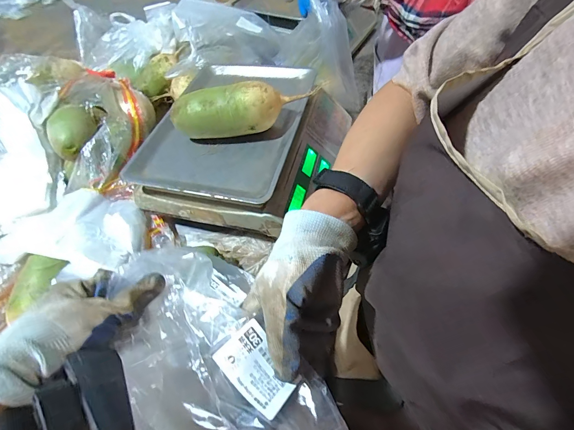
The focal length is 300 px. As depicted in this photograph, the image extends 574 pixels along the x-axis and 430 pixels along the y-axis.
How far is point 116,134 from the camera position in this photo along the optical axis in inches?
22.91

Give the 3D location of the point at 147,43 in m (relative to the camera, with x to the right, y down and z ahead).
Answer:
(-0.350, -0.429, 0.744)

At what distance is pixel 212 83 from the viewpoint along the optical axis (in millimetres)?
611

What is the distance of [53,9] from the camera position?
1228mm

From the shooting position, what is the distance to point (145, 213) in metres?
0.524

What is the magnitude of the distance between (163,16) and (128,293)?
78.4 centimetres

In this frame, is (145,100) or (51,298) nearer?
(51,298)

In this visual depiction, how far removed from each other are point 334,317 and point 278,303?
57 mm

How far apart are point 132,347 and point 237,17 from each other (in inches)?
31.09

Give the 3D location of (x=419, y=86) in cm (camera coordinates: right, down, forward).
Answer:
(12.7, -12.3, 28.5)

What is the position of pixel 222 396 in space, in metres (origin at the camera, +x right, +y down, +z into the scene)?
(-0.044, 0.125, 0.204)

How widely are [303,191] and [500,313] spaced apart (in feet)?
1.205

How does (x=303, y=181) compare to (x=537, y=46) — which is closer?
(x=537, y=46)

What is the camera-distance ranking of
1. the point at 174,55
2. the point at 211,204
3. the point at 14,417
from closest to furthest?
the point at 14,417
the point at 211,204
the point at 174,55

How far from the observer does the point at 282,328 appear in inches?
8.47

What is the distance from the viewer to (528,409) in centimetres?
12.2

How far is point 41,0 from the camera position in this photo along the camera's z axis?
1263mm

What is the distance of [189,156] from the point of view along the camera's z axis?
490mm

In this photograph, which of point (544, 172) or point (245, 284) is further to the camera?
point (245, 284)

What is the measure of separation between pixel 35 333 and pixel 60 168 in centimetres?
50.5

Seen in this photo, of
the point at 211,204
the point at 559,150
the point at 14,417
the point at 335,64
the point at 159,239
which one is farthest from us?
the point at 335,64

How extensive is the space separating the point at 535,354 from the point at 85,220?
0.570 m

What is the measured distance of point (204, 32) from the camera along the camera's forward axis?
28.78 inches
